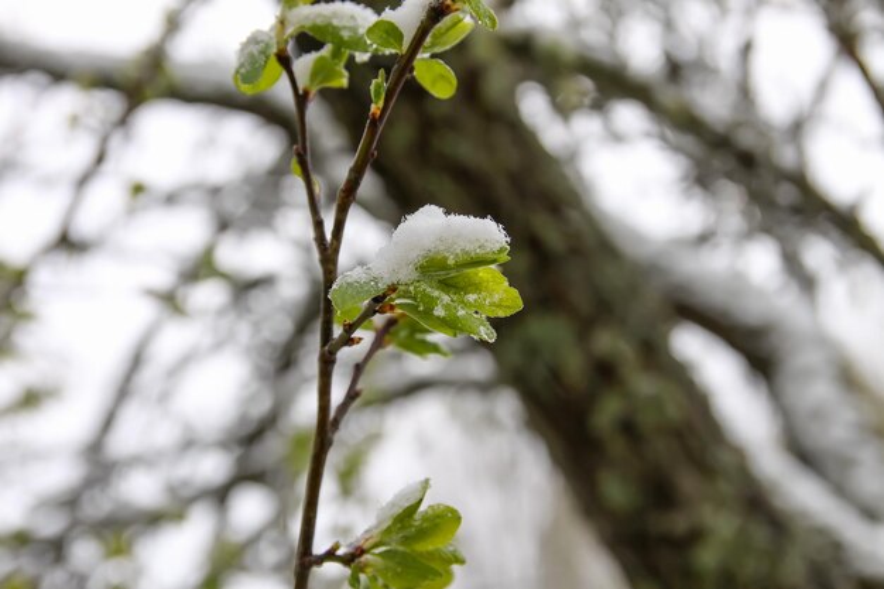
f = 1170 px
(1) The leaf cluster at column 437, row 297 from the young leaf at column 442, row 311, distance in cm?
Solution: Approximately 0.3 cm
(2) Tell me how far it is between the clump of snow at column 429, row 245 and the brown branch at column 305, row 156. I need it in cm.
Solution: Approximately 3.7 cm
(3) Give me the depth of the clump of snow at column 429, row 245. I need it in cm.
Solution: Approximately 23.0 cm
(4) What is the direct line distance between the green leaf at column 461, row 302 and the spot at pixel column 456, row 263 in cm?
Solution: Approximately 0.9 cm
(5) Between the spot at pixel column 454, row 304 and the spot at pixel column 420, row 253, how far is it in cm?
Solution: Approximately 1.2 cm
(6) Can you tell how far the leaf cluster at column 437, row 297 is from the camera in cm?
Solution: Approximately 22.8 cm
